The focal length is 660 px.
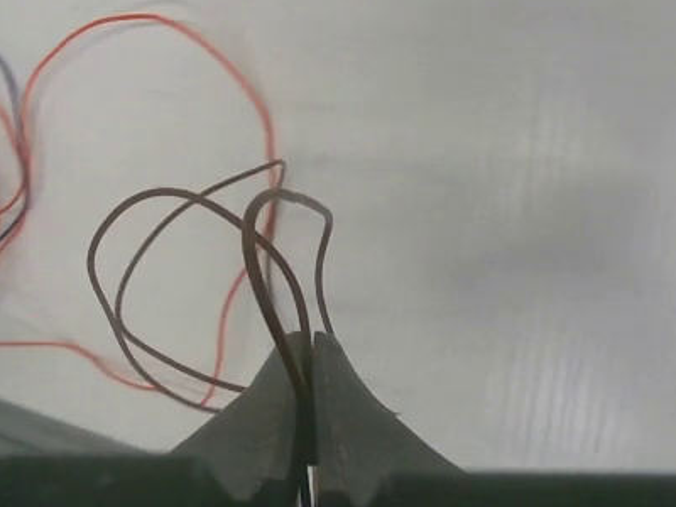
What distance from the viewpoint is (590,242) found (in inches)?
9.36

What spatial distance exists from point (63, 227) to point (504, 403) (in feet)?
0.740

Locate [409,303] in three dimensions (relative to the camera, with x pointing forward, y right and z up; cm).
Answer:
(26.6, 2.9, -1.9)

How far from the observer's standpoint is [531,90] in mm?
238

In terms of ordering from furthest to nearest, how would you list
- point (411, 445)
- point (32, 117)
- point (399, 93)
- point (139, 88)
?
point (32, 117)
point (139, 88)
point (399, 93)
point (411, 445)

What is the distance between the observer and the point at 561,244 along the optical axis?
0.241m

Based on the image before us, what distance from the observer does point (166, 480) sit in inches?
1.35

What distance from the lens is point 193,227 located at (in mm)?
300

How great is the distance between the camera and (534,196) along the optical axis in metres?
0.243

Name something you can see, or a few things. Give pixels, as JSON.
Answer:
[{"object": "thin dark-brown wire", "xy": [256, 244]}]

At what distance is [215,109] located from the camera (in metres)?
0.288

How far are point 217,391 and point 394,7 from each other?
18.2 centimetres

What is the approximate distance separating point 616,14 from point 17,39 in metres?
0.272

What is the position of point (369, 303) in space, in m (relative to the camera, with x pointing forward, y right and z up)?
(0.272, 0.013, -0.019)

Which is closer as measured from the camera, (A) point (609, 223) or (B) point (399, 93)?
(A) point (609, 223)

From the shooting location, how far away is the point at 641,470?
0.795 feet

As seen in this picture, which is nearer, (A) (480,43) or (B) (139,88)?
(A) (480,43)

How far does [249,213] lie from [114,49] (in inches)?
4.02
